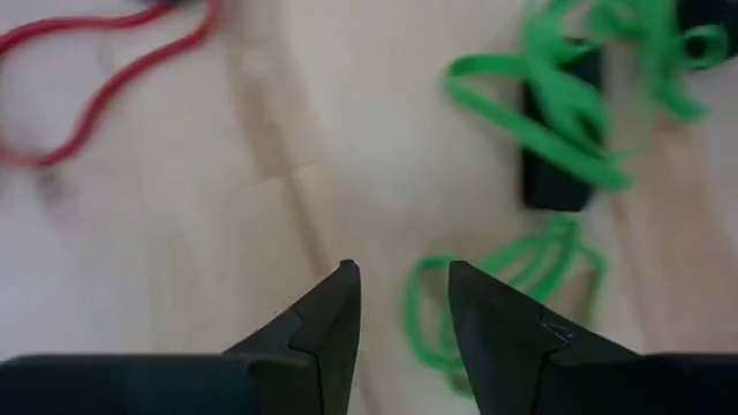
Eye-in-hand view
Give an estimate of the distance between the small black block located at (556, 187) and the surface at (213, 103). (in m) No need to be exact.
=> ~0.11 m
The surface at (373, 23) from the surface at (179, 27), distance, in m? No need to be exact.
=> roughly 0.06 m
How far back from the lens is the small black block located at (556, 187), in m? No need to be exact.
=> Depth: 0.12 m.
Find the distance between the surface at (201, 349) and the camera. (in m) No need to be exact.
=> The camera is 0.12 m from the surface at (201, 349).
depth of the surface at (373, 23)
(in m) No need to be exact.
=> 0.12 m.
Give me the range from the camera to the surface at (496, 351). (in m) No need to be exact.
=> It's 0.07 m away.
